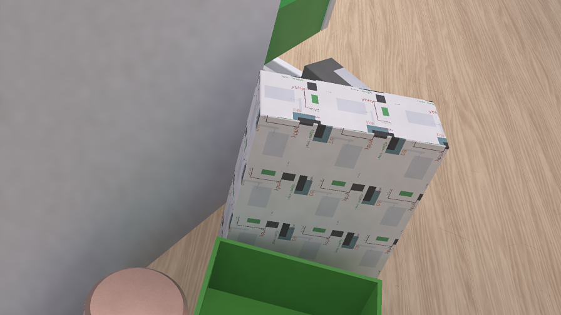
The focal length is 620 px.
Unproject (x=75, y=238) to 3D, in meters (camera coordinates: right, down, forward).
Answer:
(-0.154, 0.061, 0.466)

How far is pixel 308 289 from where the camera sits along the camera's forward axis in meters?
0.584

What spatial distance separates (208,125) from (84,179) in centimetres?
14.7

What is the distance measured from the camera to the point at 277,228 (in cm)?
57.1

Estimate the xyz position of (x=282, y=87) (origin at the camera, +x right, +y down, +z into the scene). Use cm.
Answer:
(0.2, -5.8, 51.6)

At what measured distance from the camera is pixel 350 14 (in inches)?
43.64

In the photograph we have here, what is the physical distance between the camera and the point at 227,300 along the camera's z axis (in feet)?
1.964

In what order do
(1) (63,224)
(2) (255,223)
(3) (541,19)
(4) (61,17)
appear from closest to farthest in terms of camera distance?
(4) (61,17) < (1) (63,224) < (2) (255,223) < (3) (541,19)

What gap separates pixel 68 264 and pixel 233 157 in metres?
0.217

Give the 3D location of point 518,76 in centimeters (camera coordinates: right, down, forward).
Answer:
(41.4, -14.1, 108.2)

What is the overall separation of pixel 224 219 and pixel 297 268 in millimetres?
102

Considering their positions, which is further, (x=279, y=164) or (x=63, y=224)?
(x=279, y=164)

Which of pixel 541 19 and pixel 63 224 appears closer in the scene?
pixel 63 224

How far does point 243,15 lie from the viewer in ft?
1.630

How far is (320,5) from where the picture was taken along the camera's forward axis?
645mm

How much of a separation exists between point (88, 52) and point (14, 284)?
18.0 cm

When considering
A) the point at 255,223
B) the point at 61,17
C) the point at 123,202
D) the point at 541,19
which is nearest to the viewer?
the point at 61,17

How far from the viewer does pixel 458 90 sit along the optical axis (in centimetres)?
99.7

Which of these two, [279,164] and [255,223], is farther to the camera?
[255,223]

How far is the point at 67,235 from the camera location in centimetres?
45.6

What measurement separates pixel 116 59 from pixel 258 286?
0.937 ft

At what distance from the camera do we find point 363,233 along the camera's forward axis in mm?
578

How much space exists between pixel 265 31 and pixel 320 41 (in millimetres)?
479
